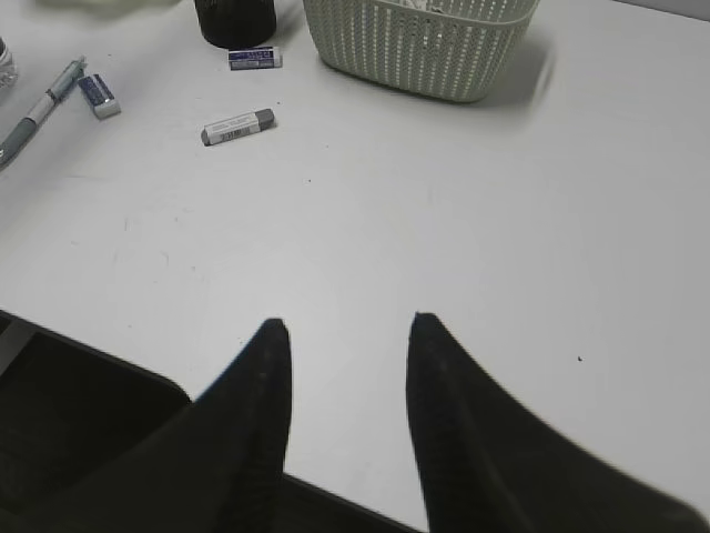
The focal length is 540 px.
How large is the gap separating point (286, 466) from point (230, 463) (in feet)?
0.881

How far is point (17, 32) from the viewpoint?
0.546m

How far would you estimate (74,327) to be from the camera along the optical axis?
1.201 feet

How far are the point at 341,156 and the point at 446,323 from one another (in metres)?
0.174

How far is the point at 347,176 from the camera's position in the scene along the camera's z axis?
0.445 meters

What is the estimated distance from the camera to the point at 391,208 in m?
0.425

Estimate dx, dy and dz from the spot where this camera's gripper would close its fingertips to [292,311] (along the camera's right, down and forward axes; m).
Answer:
(-0.043, 0.019, 0.251)

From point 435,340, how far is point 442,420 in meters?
0.018

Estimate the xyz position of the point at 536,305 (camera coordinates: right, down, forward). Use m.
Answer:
(0.123, 0.040, 0.375)

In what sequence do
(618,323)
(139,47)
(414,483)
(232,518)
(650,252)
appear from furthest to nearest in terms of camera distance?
(139,47)
(650,252)
(618,323)
(414,483)
(232,518)

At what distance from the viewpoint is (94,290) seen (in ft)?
1.252

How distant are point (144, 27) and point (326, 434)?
0.450m

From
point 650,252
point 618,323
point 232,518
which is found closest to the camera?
point 232,518

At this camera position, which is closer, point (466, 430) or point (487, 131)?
point (466, 430)

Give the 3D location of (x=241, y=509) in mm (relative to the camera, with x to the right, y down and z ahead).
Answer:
(-15, 33, 69)

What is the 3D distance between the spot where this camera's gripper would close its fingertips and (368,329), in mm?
245

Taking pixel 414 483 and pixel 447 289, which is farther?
pixel 447 289

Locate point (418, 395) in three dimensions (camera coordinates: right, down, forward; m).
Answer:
(0.012, 0.029, 0.107)

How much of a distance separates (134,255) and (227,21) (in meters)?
0.255

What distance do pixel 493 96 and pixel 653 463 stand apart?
325 millimetres

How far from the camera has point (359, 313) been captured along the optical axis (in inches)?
14.63

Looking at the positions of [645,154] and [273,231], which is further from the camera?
[645,154]

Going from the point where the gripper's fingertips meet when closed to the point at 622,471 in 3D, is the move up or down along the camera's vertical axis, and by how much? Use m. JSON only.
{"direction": "down", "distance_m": 0.103}

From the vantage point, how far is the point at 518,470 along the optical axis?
0.066 m

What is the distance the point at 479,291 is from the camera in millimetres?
382

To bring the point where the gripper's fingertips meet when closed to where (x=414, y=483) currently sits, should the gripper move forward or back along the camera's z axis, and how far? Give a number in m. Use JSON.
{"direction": "forward", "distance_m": 0.189}

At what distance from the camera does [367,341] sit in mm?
360
